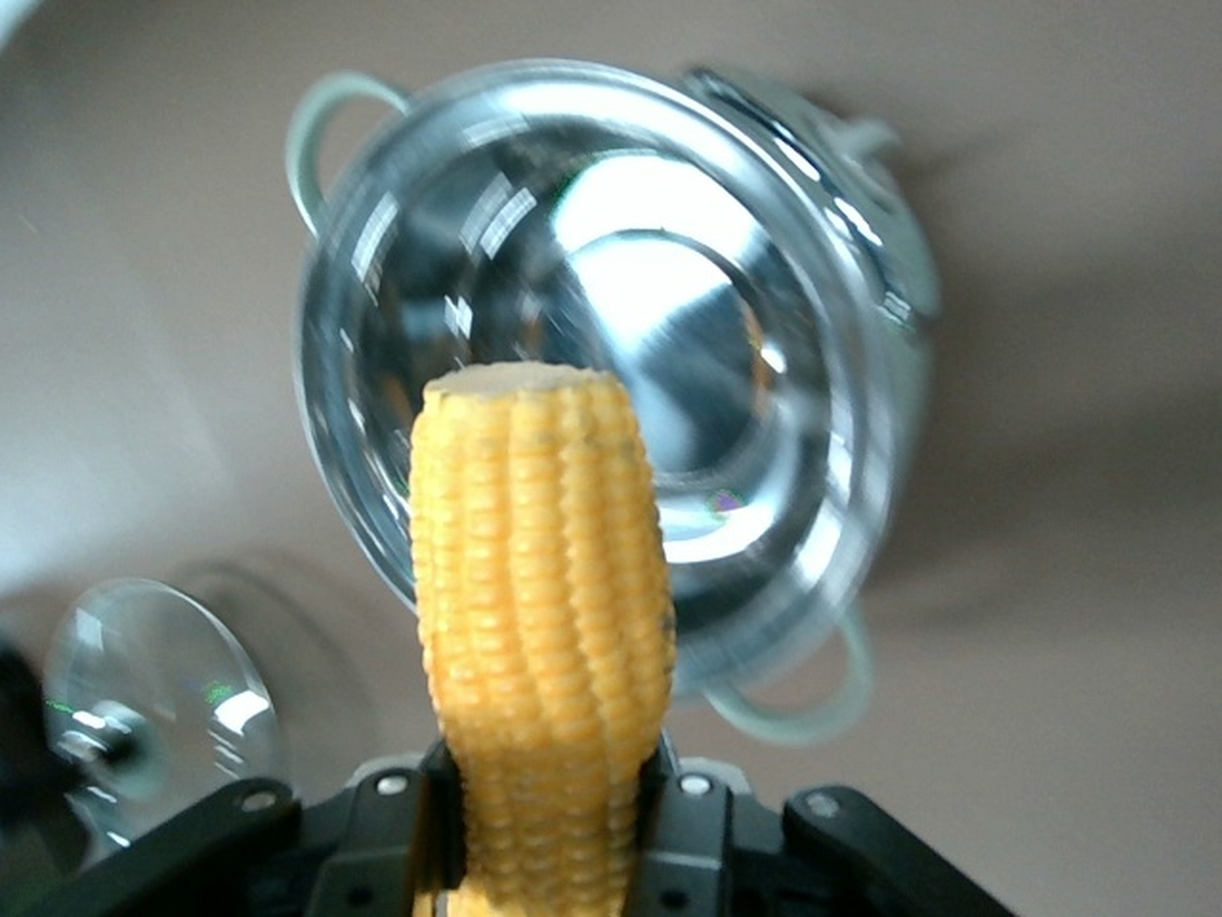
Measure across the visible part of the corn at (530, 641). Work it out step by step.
Physical size: about 4.4 cm
Edge pixels: (424, 652), (673, 628)
Size in pixels = sqrt((673 - 424)^2 + (652 - 628)^2) = 250 px
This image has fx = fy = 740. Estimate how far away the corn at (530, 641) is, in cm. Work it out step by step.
Depth = focal length * physical size / size in pixels = 740 * 4.4 / 250 = 13.0 cm
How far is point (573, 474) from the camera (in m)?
0.123
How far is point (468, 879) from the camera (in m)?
0.130
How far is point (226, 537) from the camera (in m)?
0.575
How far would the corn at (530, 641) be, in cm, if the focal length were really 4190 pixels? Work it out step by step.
Depth = focal length * physical size / size in pixels = 4190 * 4.4 / 250 = 73.7 cm
